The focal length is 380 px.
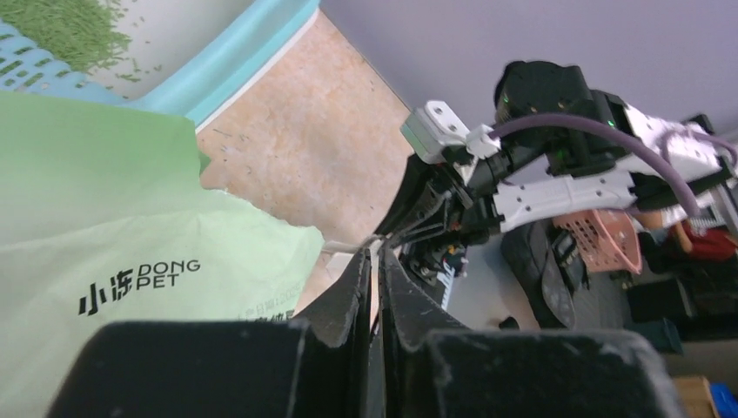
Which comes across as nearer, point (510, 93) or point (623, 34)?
point (510, 93)

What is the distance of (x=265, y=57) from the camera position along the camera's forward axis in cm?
44.7

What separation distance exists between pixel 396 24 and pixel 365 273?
2.454 ft

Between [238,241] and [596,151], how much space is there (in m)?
0.327

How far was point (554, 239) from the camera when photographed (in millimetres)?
908

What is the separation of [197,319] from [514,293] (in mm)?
757

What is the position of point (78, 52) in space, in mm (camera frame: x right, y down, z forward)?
(-316, -167, 396)

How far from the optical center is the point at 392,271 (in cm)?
11.3

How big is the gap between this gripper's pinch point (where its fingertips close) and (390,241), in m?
0.256

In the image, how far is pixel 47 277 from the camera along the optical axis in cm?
16.1

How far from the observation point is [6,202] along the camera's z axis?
0.460ft

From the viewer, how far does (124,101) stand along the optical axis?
12.19 inches

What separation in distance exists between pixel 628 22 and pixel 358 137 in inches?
19.62

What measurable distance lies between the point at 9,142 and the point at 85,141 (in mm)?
26

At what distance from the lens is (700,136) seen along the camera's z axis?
1.437 feet

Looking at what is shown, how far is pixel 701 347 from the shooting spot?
134.94 inches

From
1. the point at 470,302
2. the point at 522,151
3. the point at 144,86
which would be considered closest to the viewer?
the point at 522,151

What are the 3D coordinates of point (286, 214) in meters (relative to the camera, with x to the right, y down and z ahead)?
(-0.122, 0.008, 0.518)

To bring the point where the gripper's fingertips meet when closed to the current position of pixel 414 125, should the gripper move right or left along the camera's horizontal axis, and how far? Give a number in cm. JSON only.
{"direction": "right", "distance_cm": 3.1}

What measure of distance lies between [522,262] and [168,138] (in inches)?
30.73

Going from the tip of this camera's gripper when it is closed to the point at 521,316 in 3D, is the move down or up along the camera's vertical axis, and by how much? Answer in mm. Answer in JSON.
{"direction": "down", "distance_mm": 218}

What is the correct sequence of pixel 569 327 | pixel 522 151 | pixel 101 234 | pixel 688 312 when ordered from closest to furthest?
1. pixel 101 234
2. pixel 522 151
3. pixel 569 327
4. pixel 688 312

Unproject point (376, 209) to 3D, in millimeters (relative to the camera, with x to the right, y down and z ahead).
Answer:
(2, 1, 641)

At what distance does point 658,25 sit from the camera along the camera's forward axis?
2.037 ft

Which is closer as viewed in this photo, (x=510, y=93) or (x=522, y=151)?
(x=510, y=93)

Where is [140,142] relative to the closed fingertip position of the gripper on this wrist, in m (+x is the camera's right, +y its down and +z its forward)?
(-0.115, -0.052, 0.033)

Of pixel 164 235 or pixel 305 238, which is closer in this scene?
pixel 164 235
